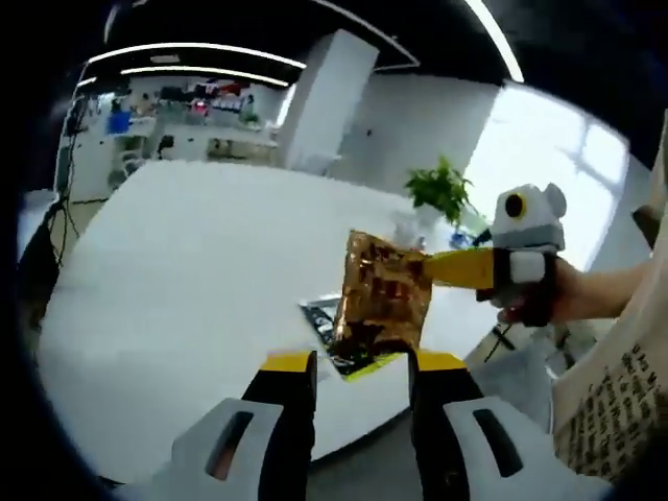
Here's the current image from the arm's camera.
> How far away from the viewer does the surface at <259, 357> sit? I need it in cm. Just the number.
24.2
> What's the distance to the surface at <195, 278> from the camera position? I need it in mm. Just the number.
295
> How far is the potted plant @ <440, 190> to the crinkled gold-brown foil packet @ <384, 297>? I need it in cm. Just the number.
103.1
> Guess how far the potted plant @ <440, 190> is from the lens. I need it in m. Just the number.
0.995
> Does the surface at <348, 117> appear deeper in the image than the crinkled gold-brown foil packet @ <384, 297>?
yes
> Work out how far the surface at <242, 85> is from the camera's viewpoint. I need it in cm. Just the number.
327.4
